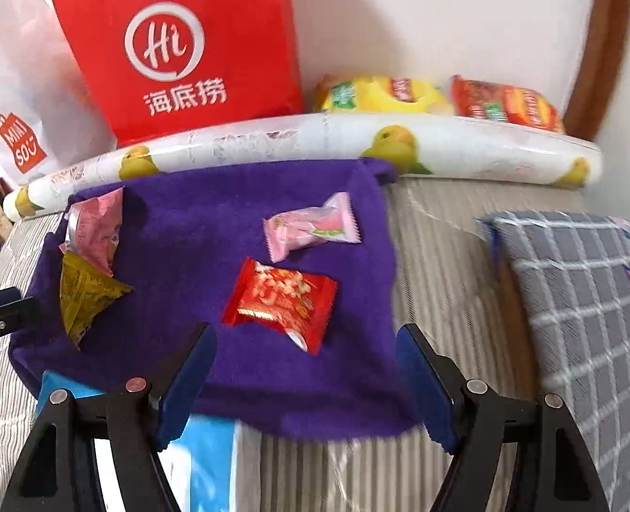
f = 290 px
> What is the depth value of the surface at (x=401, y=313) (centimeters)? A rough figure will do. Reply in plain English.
Seen from the camera, the surface at (x=401, y=313) lies at a depth of 21 centimetres.
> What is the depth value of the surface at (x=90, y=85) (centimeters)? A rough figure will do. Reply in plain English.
Seen from the camera, the surface at (x=90, y=85) lies at a depth of 20 centimetres.
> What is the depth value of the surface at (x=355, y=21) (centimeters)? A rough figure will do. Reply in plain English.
Seen from the camera, the surface at (x=355, y=21) lies at a depth of 27 centimetres.
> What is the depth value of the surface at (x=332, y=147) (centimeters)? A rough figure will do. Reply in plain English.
Seen from the camera, the surface at (x=332, y=147) lies at a depth of 24 centimetres.
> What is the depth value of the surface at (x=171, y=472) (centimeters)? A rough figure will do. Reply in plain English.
Seen from the camera, the surface at (x=171, y=472) lies at a depth of 10 centimetres.
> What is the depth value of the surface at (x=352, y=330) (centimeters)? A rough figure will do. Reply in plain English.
Seen from the camera, the surface at (x=352, y=330) lies at a depth of 18 centimetres.
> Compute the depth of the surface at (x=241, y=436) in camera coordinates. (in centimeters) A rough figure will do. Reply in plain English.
The distance between the lens and the surface at (x=241, y=436) is 11 centimetres.
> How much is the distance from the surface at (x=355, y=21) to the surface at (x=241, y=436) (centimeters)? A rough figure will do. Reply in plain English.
Taking depth into account, the surface at (x=355, y=21) and the surface at (x=241, y=436) are 42 centimetres apart.
